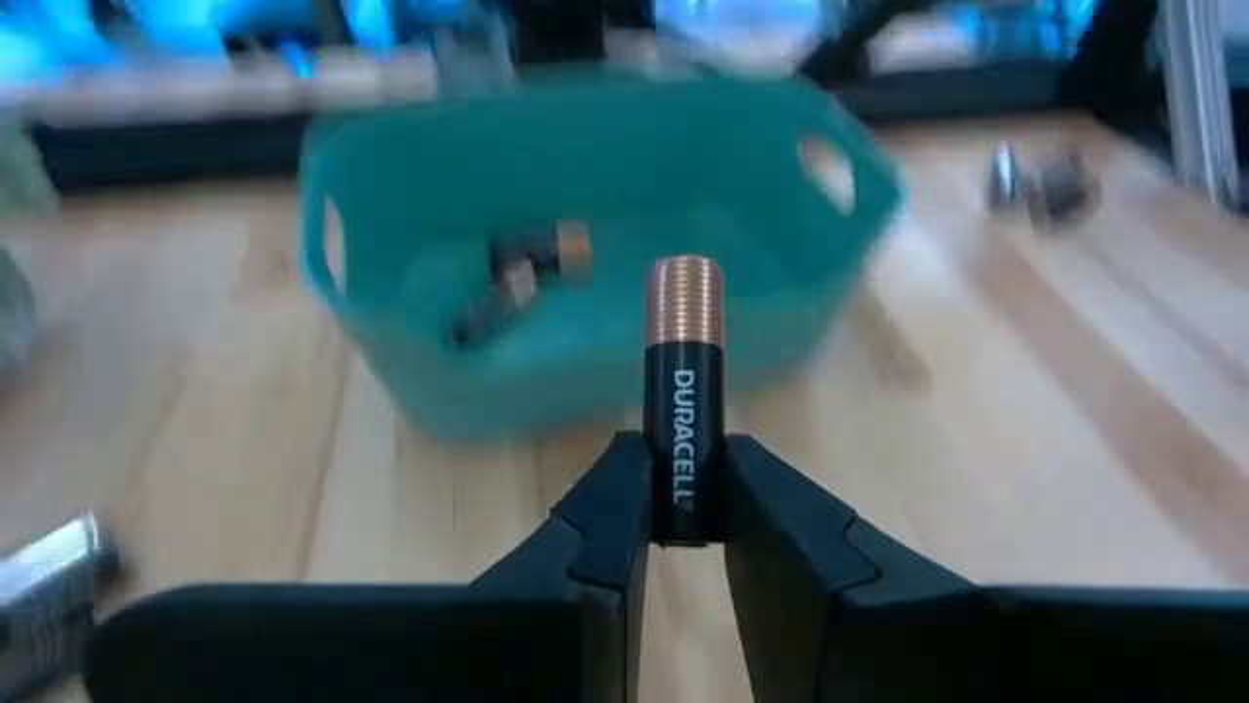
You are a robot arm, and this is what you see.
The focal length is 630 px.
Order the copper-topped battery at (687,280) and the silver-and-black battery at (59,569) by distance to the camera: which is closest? The copper-topped battery is in front.
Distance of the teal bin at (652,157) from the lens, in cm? 31.5 cm.
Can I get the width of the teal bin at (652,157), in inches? roughly 7.7 in
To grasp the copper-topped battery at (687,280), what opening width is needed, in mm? My estimate is 13 mm.
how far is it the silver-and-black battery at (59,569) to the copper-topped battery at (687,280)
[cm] The distance is about 20.9 cm.
